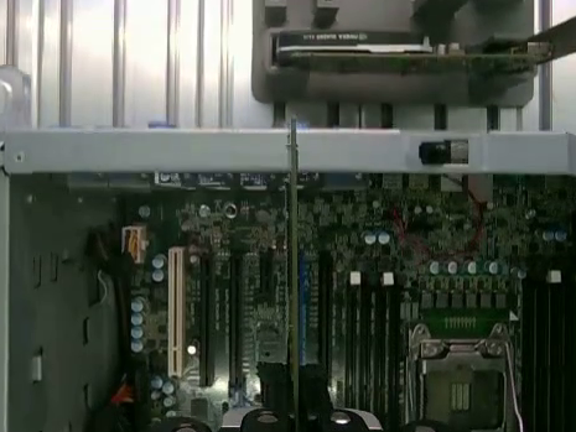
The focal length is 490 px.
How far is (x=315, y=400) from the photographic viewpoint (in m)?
0.124

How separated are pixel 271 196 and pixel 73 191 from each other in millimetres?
135

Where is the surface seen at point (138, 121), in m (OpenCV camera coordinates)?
(-0.110, -0.069, 0.351)

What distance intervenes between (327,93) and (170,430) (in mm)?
293

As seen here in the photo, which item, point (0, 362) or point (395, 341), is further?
point (395, 341)

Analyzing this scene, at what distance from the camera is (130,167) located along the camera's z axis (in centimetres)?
18.7

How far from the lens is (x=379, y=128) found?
0.364m

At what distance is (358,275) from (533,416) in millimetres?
164

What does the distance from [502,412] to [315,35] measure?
0.285m

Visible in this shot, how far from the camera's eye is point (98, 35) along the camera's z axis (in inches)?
13.68

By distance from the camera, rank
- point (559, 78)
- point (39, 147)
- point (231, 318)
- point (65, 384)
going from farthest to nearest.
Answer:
point (559, 78) > point (231, 318) > point (65, 384) > point (39, 147)

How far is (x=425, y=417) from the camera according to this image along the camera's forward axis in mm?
346

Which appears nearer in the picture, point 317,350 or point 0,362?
point 0,362

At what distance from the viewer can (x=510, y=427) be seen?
1.144 feet

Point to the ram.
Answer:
(296, 266)

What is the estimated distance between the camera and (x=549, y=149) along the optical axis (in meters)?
0.195

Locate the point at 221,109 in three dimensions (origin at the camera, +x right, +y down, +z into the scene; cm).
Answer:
(-4.9, -7.8, 35.4)

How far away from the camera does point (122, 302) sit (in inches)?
13.02
